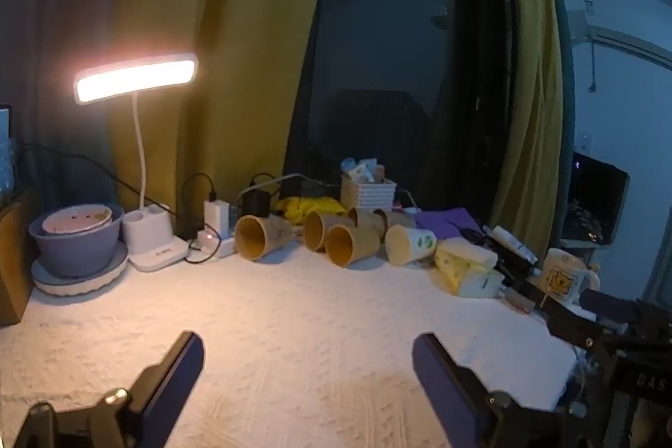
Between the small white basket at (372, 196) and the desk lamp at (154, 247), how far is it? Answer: 0.438 metres
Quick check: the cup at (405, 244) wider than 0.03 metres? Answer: yes
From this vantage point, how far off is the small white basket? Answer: The depth is 0.615 metres.
